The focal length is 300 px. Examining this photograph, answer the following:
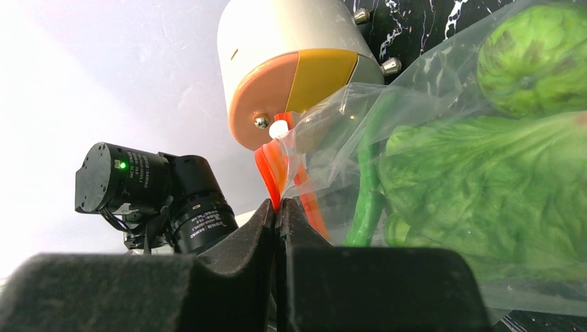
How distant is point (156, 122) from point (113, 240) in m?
0.329

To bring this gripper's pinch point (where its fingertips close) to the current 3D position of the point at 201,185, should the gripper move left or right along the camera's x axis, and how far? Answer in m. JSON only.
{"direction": "left", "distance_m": 0.080}

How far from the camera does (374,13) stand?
1.618ft

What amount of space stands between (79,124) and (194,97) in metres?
0.249

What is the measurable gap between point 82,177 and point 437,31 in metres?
0.420

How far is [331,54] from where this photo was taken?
36.9 cm

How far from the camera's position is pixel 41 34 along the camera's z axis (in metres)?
0.569

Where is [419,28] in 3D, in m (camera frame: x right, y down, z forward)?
(0.171, -0.191, 0.404)

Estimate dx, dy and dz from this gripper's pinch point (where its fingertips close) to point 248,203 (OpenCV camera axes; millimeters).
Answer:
(-117, 78, 691)

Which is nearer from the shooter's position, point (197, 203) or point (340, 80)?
point (197, 203)

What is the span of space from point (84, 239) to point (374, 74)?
768mm

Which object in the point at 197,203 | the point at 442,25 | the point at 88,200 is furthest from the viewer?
the point at 442,25

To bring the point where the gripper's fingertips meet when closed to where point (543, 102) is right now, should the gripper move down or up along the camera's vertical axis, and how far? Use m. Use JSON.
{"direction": "up", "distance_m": 0.072}

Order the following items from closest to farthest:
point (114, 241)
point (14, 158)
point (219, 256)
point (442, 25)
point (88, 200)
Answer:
point (219, 256), point (88, 200), point (442, 25), point (14, 158), point (114, 241)

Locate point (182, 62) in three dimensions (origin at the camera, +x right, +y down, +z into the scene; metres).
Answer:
(-0.247, -0.236, 0.661)

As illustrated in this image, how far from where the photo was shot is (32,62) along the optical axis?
22.86 inches

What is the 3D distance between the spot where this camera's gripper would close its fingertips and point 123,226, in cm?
21.1

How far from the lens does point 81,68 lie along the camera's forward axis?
60.8cm

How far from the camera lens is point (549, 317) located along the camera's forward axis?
29.1 cm

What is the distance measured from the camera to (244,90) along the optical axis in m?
0.389

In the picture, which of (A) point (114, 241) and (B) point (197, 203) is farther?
(A) point (114, 241)

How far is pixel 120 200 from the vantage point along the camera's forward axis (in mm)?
237

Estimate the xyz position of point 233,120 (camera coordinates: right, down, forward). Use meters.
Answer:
(-0.087, -0.071, 0.432)

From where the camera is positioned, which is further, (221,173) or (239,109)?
(221,173)

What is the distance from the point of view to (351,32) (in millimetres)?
418

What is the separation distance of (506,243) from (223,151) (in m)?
0.638

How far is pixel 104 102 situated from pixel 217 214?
1.759 feet
